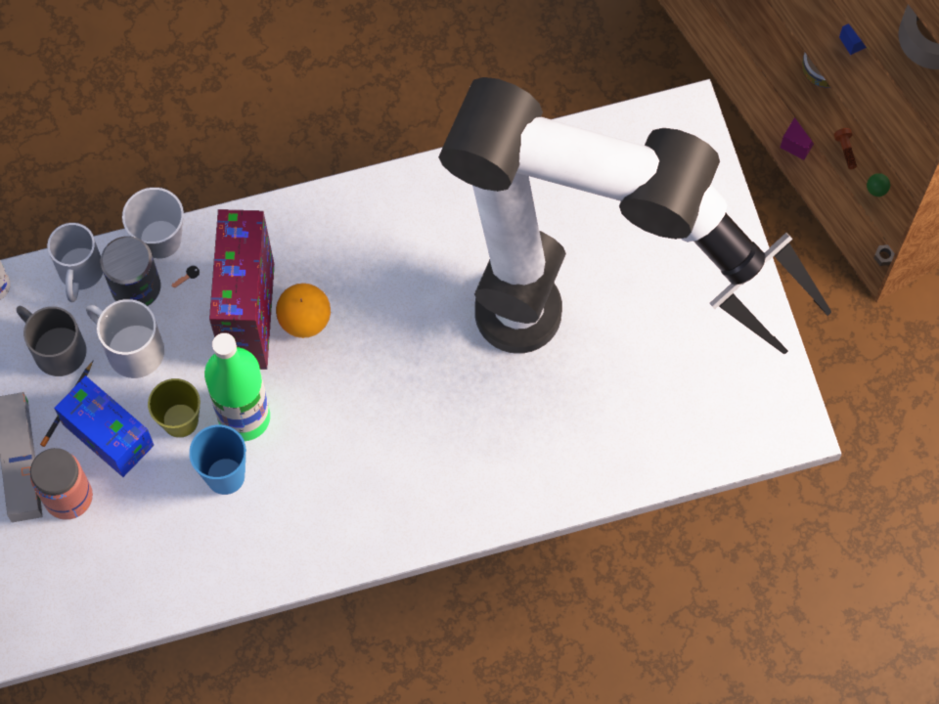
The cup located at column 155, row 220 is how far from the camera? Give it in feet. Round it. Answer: 12 ft
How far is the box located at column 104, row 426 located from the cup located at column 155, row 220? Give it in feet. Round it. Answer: 1 ft
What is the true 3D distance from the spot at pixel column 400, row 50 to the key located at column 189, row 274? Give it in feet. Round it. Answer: 3 ft
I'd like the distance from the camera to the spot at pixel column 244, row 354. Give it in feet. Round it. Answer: 11 ft
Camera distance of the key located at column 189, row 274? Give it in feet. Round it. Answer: 11 ft
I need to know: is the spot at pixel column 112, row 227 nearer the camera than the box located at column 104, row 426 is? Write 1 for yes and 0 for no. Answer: 0
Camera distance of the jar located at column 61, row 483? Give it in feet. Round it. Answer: 11 ft
